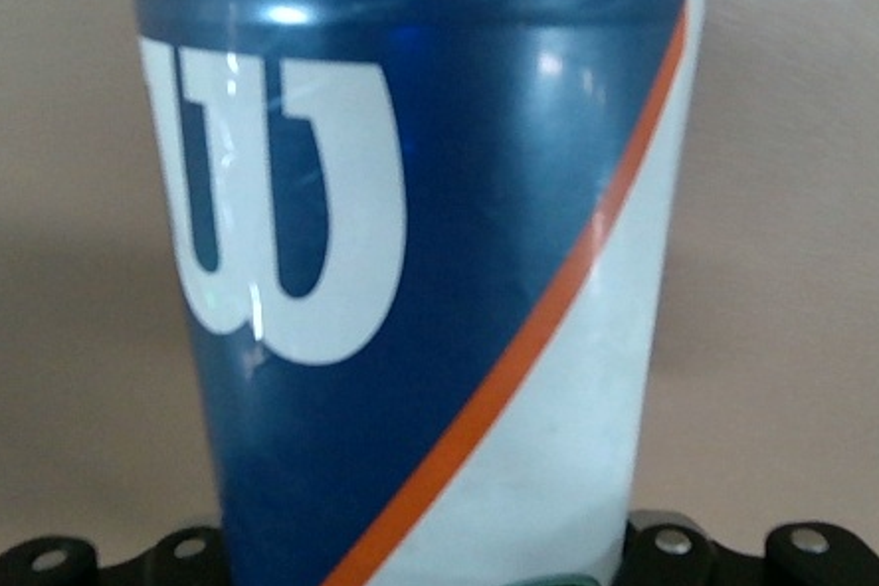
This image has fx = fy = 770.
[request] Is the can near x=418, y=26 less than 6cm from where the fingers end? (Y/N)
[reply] N
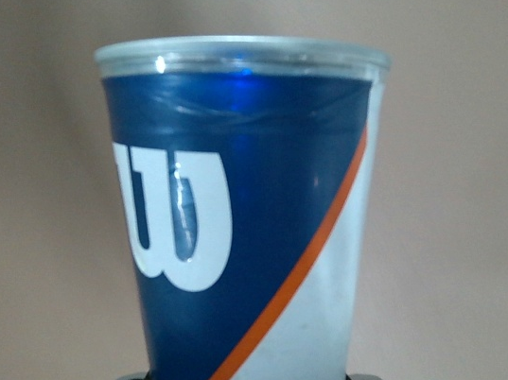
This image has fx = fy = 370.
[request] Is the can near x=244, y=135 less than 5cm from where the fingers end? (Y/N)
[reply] N
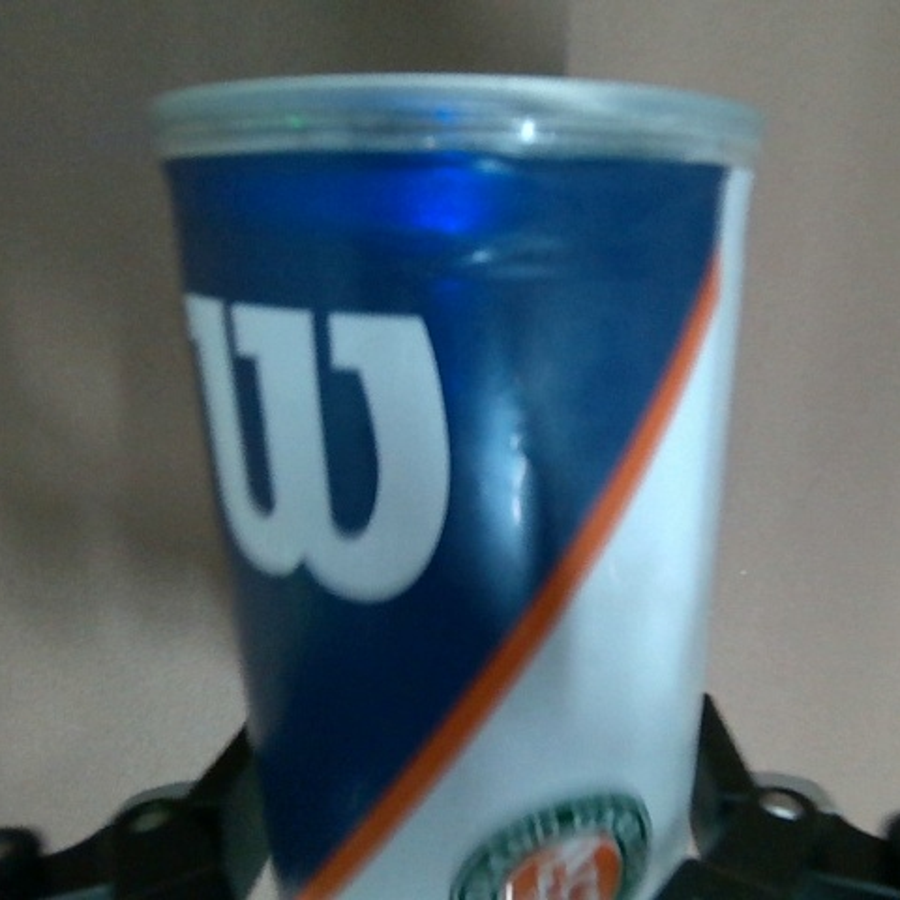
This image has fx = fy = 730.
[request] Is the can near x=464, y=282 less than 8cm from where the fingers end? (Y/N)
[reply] N
